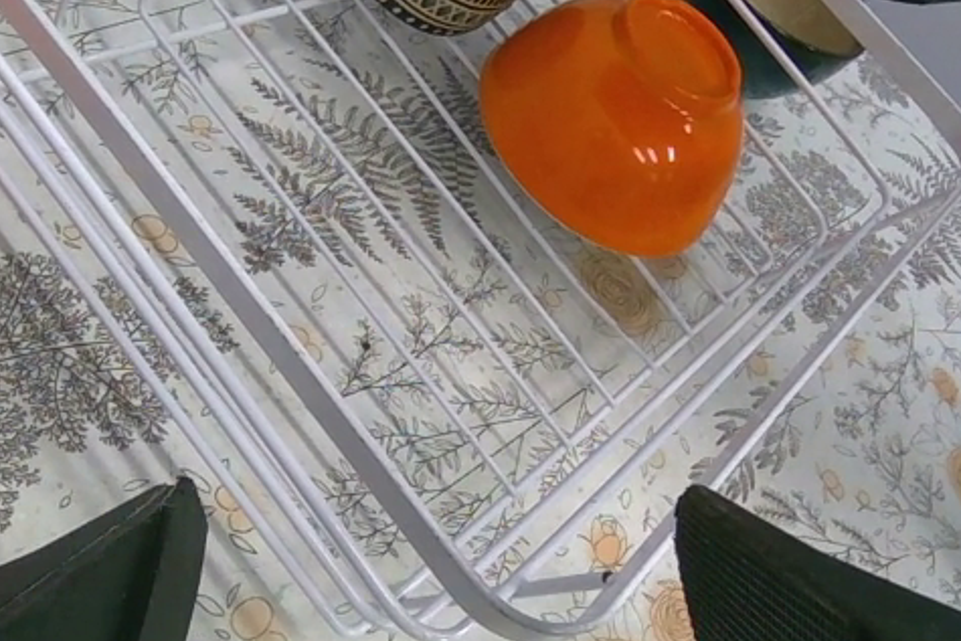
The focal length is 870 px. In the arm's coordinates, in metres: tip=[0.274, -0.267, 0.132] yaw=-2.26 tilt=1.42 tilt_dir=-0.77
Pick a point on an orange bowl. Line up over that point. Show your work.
Orange bowl: pixel (609, 81)
Spot straight below the gripper: (411, 511)
Offset right in the picture ≈ 0.091 m
Offset up in the picture ≈ 0.196 m
Picture right, in the arm's axes = (cos(yaw), sin(yaw)) = (cos(-2.26), sin(-2.26)) = (-0.636, -0.772)
Picture up, in the arm's axes = (-sin(yaw), cos(yaw)) = (0.772, -0.636)
Move = offset right · picture right + offset up · picture up = 0.091 · (-0.636, -0.772) + 0.196 · (0.772, -0.636) = (0.093, -0.195) m
Target = tip + move = (0.274, -0.267) + (0.093, -0.195) = (0.367, -0.462) m
Distance to move = √(0.093² + (-0.195)²) = 0.216 m
Lined up to begin with (within 0.02 m)? 0.216 ≥ 0.02, so no
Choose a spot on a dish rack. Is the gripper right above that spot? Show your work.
Dish rack: pixel (413, 421)
Spot straight below the gripper: (411, 511)
Offset right in the picture ≈ 0.049 m
Offset up in the picture ≈ 0.082 m
Picture right, in the arm's axes = (cos(yaw), sin(yaw)) = (cos(-2.26), sin(-2.26)) = (-0.636, -0.772)
Picture up, in the arm's axes = (-sin(yaw), cos(yaw)) = (0.772, -0.636)
Move = offset right · picture right + offset up · picture up = 0.049 · (-0.636, -0.772) + 0.082 · (0.772, -0.636) = (0.032, -0.090) m
Target = tip + move = (0.274, -0.267) + (0.032, -0.090) = (0.306, -0.357) m
Distance to move = √(0.032² + (-0.090)²) = 0.096 m
Lined up (within 0.02 m)? 0.096 ≥ 0.02, so no
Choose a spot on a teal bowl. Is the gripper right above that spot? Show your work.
Teal bowl: pixel (814, 37)
Spot straight below the gripper: (411, 511)
Offset right in the picture ≈ 0.223 m
Offset up in the picture ≈ 0.296 m
Picture right, in the arm's axes = (cos(yaw), sin(yaw)) = (cos(-2.26), sin(-2.26)) = (-0.636, -0.772)
Picture up, in the arm's axes = (-sin(yaw), cos(yaw)) = (0.772, -0.636)
Move = offset right · picture right + offset up · picture up = 0.223 · (-0.636, -0.772) + 0.296 · (0.772, -0.636) = (0.087, -0.360) m
Target = tip + move = (0.274, -0.267) + (0.087, -0.360) = (0.361, -0.627) m
Distance to move = √(0.087² + (-0.360)²) = 0.370 m
Lined up (within 0.02 m)? 0.370 ≥ 0.02, so no
